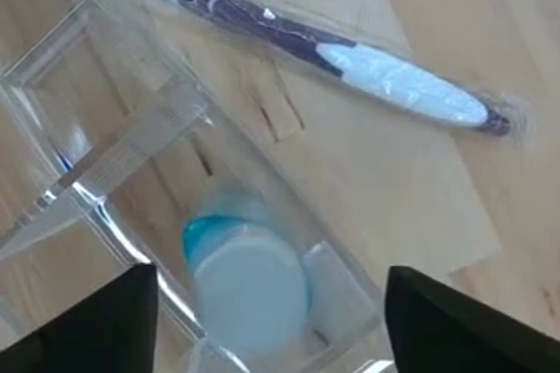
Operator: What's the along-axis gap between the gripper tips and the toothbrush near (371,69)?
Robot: around 8.7 cm
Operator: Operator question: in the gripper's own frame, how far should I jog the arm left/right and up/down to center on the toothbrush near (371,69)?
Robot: right by 3.9 cm, then up by 3.1 cm
